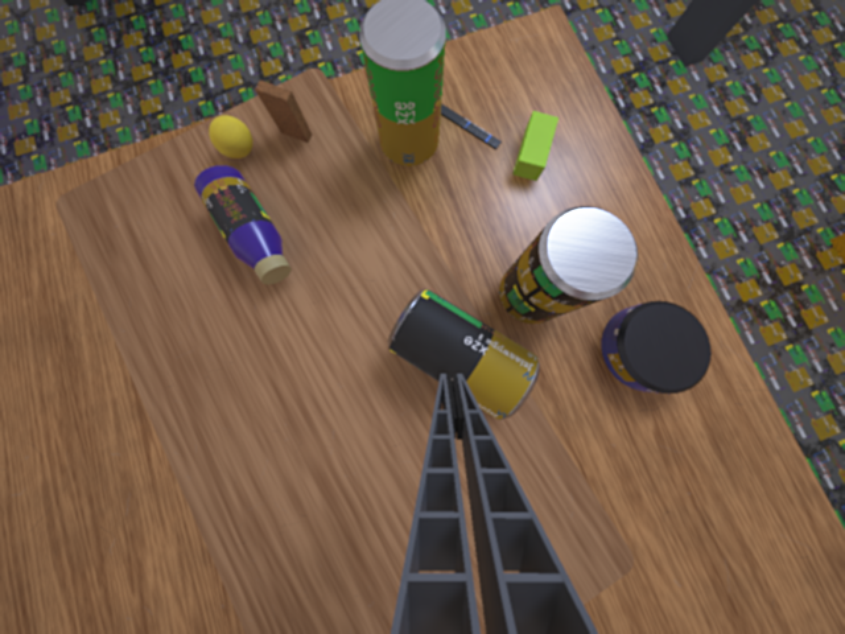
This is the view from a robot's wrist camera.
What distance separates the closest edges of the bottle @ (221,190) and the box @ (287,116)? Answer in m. 0.070 m
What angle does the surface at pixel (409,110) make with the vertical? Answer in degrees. 0 deg
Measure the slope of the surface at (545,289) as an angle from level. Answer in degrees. 90 deg
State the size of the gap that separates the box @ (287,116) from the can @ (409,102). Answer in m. 0.077 m
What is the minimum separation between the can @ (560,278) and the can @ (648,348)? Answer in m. 0.048 m
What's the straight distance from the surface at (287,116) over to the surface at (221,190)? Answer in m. 0.104 m
